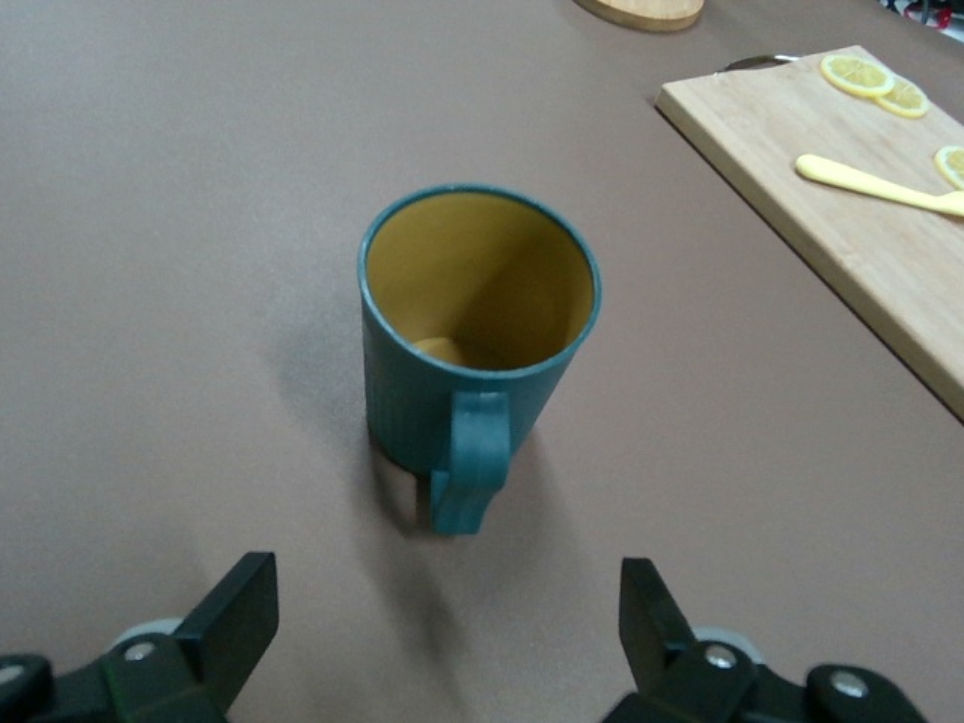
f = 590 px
I'm wondering whether the cup is less wide than 10 centimeters. (yes/no) Yes.
How long is the cup, as best you can tell? (in cm) 11.9
Ranking the board and the cup by distance from the camera, which comes out farther? board
